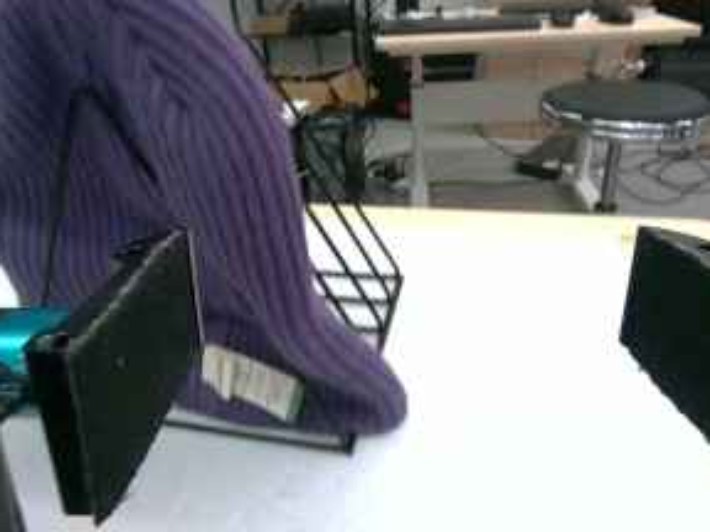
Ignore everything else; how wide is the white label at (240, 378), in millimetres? 21 mm
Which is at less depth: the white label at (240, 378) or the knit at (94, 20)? The knit
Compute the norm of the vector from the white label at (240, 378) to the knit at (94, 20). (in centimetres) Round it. 18 cm
